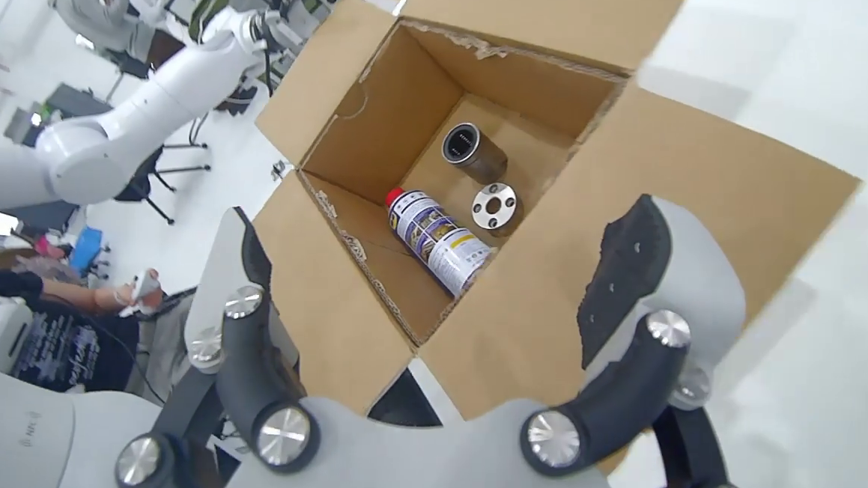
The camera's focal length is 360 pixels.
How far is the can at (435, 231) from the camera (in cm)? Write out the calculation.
Actual size ~ 6.0 cm
Edge pixels: (415, 256), (449, 216)
Size in the image = sqrt((449 - 415)**2 + (256 - 216)**2) = 52 px
Depth = focal length * actual size / size in the image = 360 * 6.0 / 52 = 41.5 cm
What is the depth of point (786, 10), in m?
0.315
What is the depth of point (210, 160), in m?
2.897
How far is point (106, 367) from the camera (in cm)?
76.0
